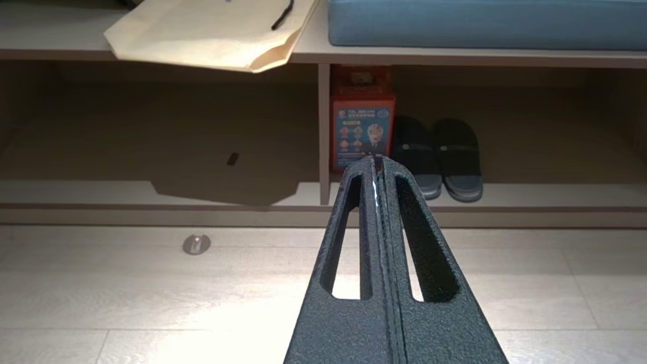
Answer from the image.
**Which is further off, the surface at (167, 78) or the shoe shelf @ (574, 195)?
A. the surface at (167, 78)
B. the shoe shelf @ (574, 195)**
A

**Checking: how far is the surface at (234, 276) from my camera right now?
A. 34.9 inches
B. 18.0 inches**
A

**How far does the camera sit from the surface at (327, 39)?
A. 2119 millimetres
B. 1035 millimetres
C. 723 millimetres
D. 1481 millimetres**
C

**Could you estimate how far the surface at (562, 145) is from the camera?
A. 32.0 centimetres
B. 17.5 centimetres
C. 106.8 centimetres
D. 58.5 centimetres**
C

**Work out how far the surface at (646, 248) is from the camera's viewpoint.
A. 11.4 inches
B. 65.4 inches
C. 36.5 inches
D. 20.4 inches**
C

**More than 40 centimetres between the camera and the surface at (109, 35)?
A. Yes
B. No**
A

